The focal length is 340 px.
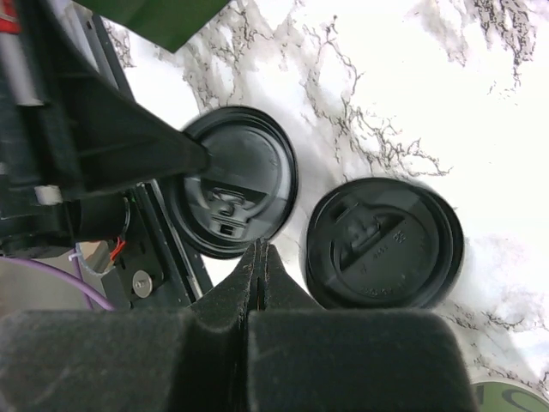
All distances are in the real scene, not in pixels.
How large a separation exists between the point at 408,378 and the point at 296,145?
10.19 inches

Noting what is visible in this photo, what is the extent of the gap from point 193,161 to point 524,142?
0.676 ft

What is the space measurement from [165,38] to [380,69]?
0.215m

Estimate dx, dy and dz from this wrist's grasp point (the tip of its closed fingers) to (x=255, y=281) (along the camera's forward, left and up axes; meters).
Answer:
(-0.048, 0.000, -0.002)

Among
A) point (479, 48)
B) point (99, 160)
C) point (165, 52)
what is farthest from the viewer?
point (165, 52)

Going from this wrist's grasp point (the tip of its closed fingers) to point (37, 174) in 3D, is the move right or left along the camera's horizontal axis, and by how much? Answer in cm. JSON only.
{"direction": "left", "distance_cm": 10.5}

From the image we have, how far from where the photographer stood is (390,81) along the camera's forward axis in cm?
24.1

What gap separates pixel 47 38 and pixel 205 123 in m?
0.092

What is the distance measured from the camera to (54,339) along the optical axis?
3.2cm

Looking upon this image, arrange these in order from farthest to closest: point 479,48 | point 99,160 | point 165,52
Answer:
point 165,52 > point 479,48 > point 99,160

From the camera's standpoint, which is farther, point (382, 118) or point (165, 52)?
point (165, 52)

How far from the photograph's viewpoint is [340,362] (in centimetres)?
3.1

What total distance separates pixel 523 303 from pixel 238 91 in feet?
0.884

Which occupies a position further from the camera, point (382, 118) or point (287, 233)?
point (287, 233)

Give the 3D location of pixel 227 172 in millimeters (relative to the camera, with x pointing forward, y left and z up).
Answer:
(222, 32, 23)

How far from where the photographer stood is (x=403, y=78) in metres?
0.236

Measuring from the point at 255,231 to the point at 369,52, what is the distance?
15.7 cm

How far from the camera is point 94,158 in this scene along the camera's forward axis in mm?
181

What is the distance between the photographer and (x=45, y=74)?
0.490 feet

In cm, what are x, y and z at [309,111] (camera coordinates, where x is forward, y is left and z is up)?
(27.3, -2.6, 7.8)

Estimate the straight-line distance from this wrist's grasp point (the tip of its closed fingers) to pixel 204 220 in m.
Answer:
0.087

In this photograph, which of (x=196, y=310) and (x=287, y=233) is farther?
(x=287, y=233)

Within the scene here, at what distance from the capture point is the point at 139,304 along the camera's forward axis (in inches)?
14.93

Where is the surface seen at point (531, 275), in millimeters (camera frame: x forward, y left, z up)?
(201, -154, -41)

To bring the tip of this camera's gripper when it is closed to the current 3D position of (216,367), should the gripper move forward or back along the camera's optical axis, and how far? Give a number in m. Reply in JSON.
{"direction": "back", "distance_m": 0.097}

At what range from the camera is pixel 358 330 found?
0.033 meters

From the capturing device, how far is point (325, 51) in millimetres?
266
